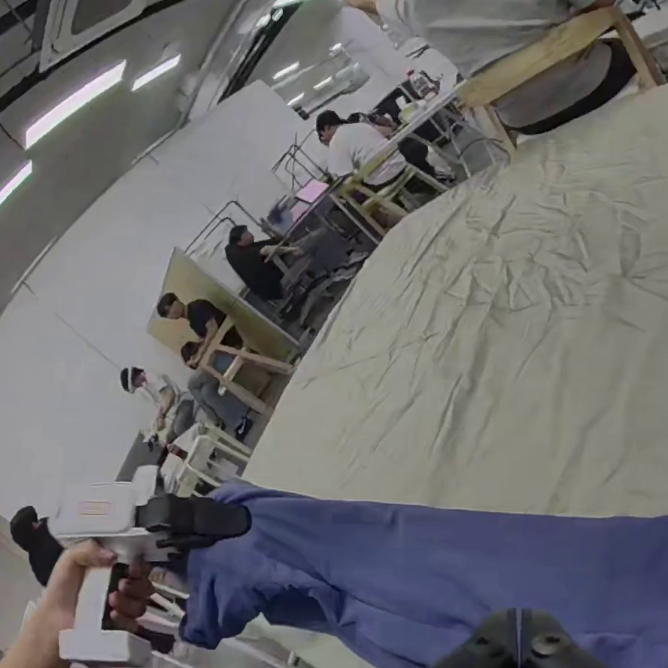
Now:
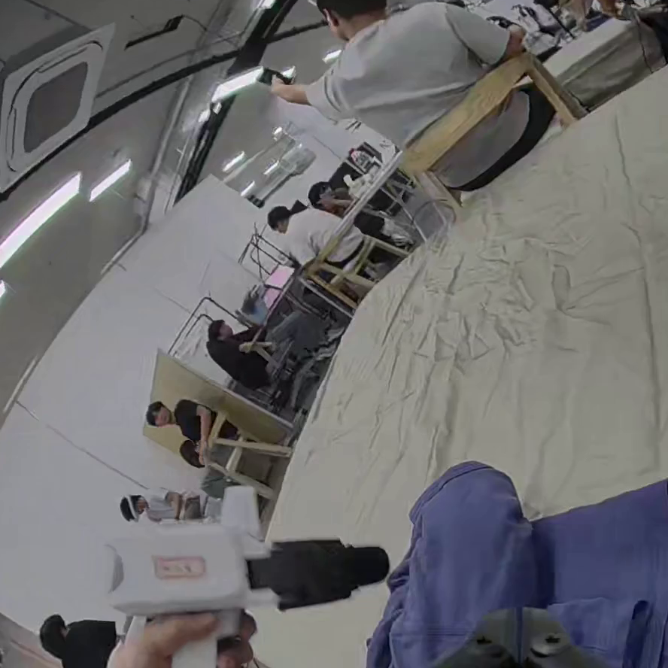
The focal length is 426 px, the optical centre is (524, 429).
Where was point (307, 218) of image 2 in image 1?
[354, 132]
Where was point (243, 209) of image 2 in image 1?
[287, 118]
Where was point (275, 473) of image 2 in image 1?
[272, 390]
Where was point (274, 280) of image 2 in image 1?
[305, 193]
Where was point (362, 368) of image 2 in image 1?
[383, 298]
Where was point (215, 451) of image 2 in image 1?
[215, 357]
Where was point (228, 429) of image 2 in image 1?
[232, 336]
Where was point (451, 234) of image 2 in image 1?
[503, 173]
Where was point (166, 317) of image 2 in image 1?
[189, 215]
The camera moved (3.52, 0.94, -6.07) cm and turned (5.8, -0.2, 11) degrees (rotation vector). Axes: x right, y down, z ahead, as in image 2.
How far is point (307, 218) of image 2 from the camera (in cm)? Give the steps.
In image 1: (354, 132)
Lens distortion: too large to triangulate
Depth by eye ~ 284.9 cm
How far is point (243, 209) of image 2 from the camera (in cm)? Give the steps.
In image 1: (287, 118)
Lens distortion: too large to triangulate
Depth by eye ~ 497.9 cm
